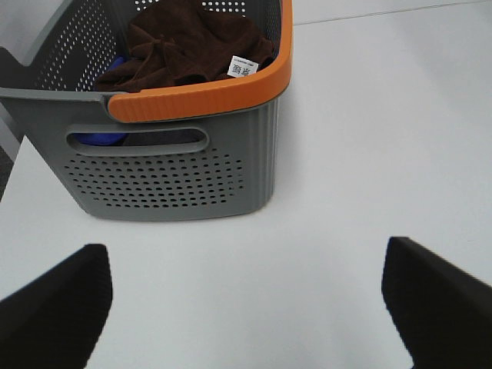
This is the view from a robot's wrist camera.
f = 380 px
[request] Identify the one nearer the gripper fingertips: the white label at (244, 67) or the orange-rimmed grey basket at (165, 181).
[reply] The orange-rimmed grey basket.
